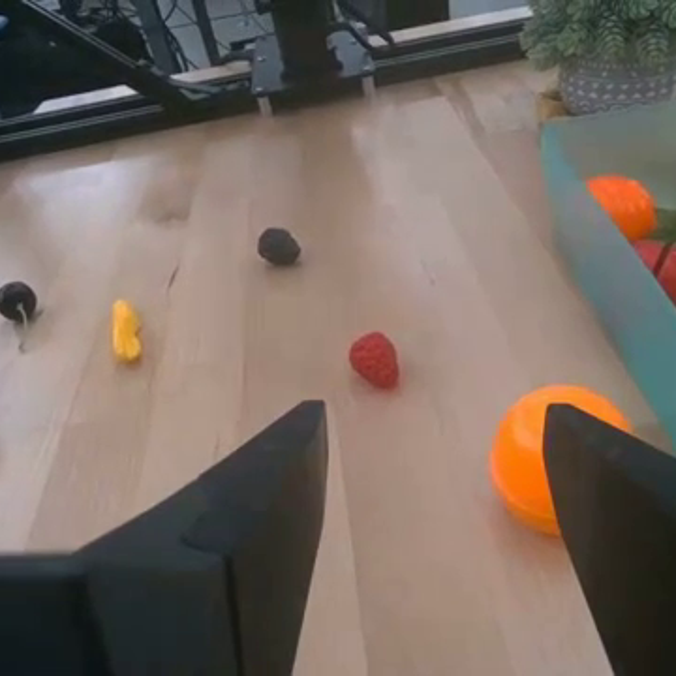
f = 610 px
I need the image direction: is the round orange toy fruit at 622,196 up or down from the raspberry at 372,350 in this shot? up
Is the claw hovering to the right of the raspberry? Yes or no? yes
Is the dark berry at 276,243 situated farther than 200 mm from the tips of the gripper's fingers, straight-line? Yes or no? yes
